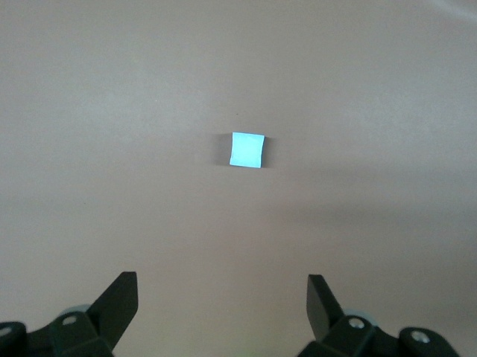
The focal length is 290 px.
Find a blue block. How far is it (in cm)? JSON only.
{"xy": [247, 145], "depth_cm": 56.2}
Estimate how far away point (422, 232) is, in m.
0.613
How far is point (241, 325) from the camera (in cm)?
64.9
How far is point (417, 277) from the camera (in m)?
0.627
